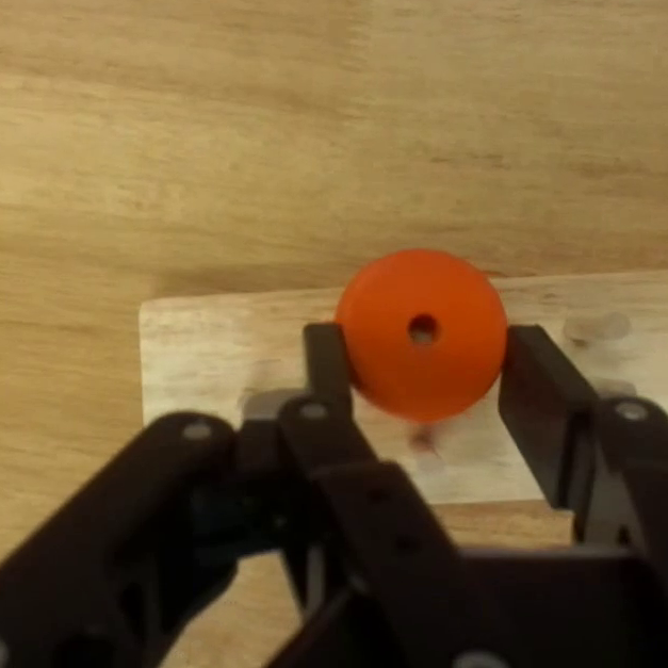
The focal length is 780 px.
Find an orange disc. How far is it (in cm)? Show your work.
Pixel: (418, 312)
Edge pixels: (401, 252), (449, 415)
Size in the image = √((449 - 401)² + (415 - 252)²) = 170 px
Real size ≈ 3.6 cm
Depth = focal length × real size / size in the image = 780 × 3.6 / 170 = 16.5 cm
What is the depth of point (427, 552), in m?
0.087
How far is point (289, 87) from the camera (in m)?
0.210
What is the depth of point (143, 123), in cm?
21.1
